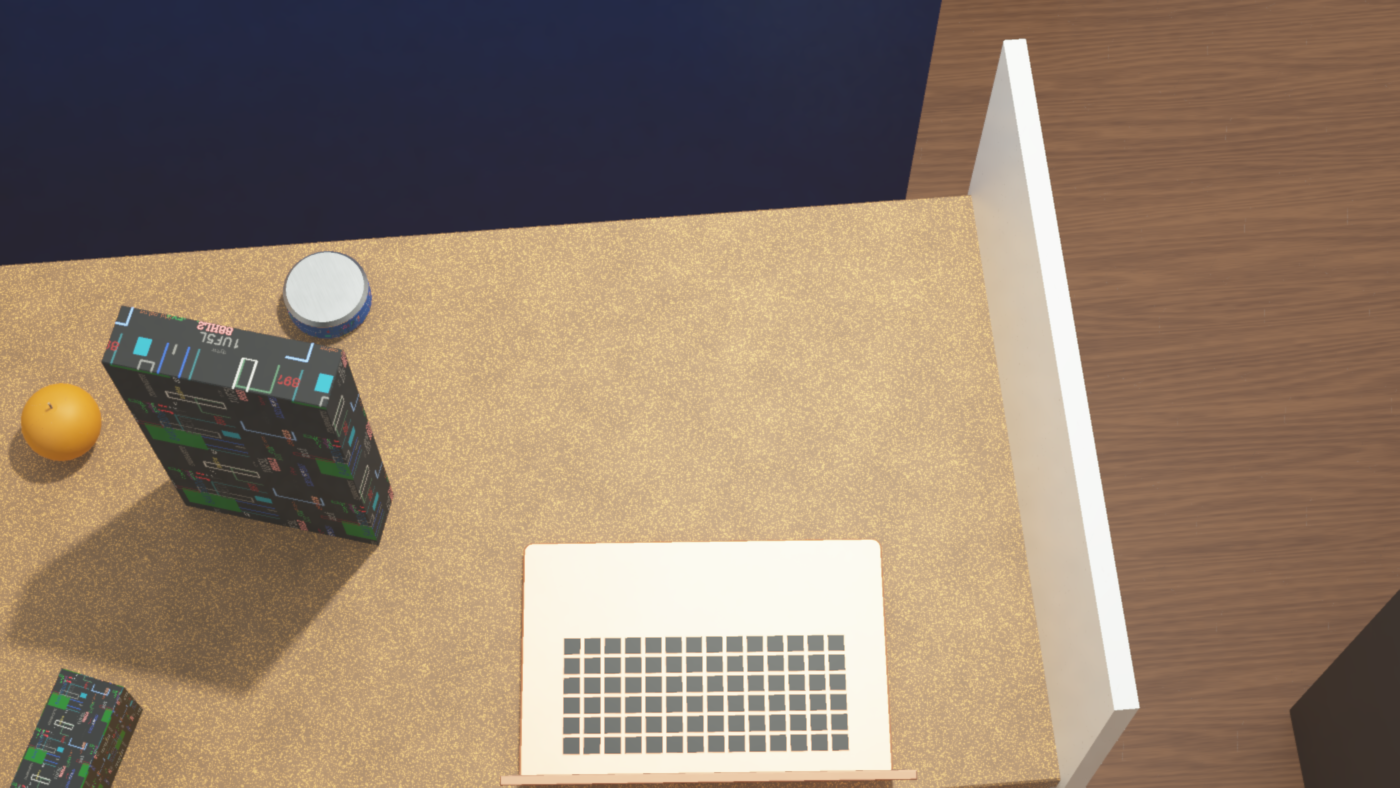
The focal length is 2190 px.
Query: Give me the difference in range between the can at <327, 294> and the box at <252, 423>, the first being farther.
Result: 1.0 feet behind.
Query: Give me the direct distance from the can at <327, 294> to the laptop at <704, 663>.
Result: Around 1.7 feet.
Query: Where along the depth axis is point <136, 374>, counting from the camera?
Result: Close to 6.0 feet.
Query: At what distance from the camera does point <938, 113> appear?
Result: Looks like 10.6 feet.
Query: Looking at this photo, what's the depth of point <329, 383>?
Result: Estimated at 5.9 feet.
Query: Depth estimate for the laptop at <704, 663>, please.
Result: Depth: 6.7 feet.
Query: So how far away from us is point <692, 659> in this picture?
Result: Somewhere near 6.7 feet.
